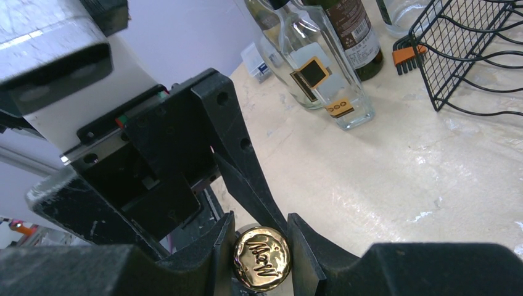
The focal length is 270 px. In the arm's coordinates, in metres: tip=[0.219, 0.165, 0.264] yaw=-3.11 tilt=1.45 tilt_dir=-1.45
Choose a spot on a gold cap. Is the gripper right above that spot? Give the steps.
Gold cap: pixel (262, 254)
Spot straight below the gripper: (391, 295)
Offset right in the image: about 0.008 m, after correcting for the viewing angle (in raw pixels, the point is left of the landing spot)
Offset up in the image: about -0.024 m, after correcting for the viewing angle (in raw pixels, the point is above the landing spot)
Image right, in the arm's axes = (cos(yaw), sin(yaw)) = (cos(-3.11), sin(-3.11)) = (-1.000, -0.032)
Image up, in the arm's axes = (-sin(yaw), cos(yaw)) = (0.032, -1.000)
Move = offset right * image right + offset up * image up = 0.008 * (-1.000, -0.032) + (-0.024) * (0.032, -1.000) = (-0.009, 0.024) m
Target = tip + move = (0.219, 0.165) + (-0.009, 0.024) = (0.210, 0.189) m
Distance to move = sqrt((-0.009)^2 + 0.024^2) = 0.026 m
Lined up (within 0.02 m)? 0.026 >= 0.02, so no
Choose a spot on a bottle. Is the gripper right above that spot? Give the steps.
Bottle: pixel (309, 45)
Spot straight below the gripper: (391, 295)
Offset right in the image: about 0.028 m, after correcting for the viewing angle (in raw pixels, the point is left of the landing spot)
Offset up in the image: about 0.244 m
Image right, in the arm's axes = (cos(yaw), sin(yaw)) = (cos(-3.11), sin(-3.11)) = (-1.000, -0.032)
Image up, in the arm's axes = (-sin(yaw), cos(yaw)) = (0.032, -1.000)
Move = offset right * image right + offset up * image up = 0.028 * (-1.000, -0.032) + 0.244 * (0.032, -1.000) = (-0.020, -0.245) m
Target = tip + move = (0.219, 0.165) + (-0.020, -0.245) = (0.199, -0.080) m
Distance to move = sqrt((-0.020)^2 + (-0.245)^2) = 0.246 m
Lined up (within 0.02 m)? 0.246 >= 0.02, so no
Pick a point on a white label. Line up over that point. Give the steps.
White label: pixel (362, 53)
Spot straight below the gripper: (391, 295)
Offset right in the image: about 0.076 m, after correcting for the viewing angle (in raw pixels, the point is left of the landing spot)
Offset up in the image: about 0.339 m
Image right, in the arm's axes = (cos(yaw), sin(yaw)) = (cos(-3.11), sin(-3.11)) = (-1.000, -0.032)
Image up, in the arm's axes = (-sin(yaw), cos(yaw)) = (0.032, -1.000)
Move = offset right * image right + offset up * image up = 0.076 * (-1.000, -0.032) + 0.339 * (0.032, -1.000) = (-0.065, -0.341) m
Target = tip + move = (0.219, 0.165) + (-0.065, -0.341) = (0.154, -0.176) m
Distance to move = sqrt((-0.065)^2 + (-0.341)^2) = 0.347 m
Already lined up (within 0.02 m)? 0.347 >= 0.02, so no
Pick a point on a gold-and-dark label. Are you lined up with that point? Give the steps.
Gold-and-dark label: pixel (340, 108)
Spot straight below the gripper: (391, 295)
Offset right in the image: about 0.016 m, after correcting for the viewing angle (in raw pixels, the point is left of the landing spot)
Offset up in the image: about 0.252 m
Image right, in the arm's axes = (cos(yaw), sin(yaw)) = (cos(-3.11), sin(-3.11)) = (-1.000, -0.032)
Image up, in the arm's axes = (-sin(yaw), cos(yaw)) = (0.032, -1.000)
Move = offset right * image right + offset up * image up = 0.016 * (-1.000, -0.032) + 0.252 * (0.032, -1.000) = (-0.008, -0.253) m
Target = tip + move = (0.219, 0.165) + (-0.008, -0.253) = (0.211, -0.088) m
Distance to move = sqrt((-0.008)^2 + (-0.253)^2) = 0.253 m
Lined up (within 0.02 m)? 0.253 >= 0.02, so no
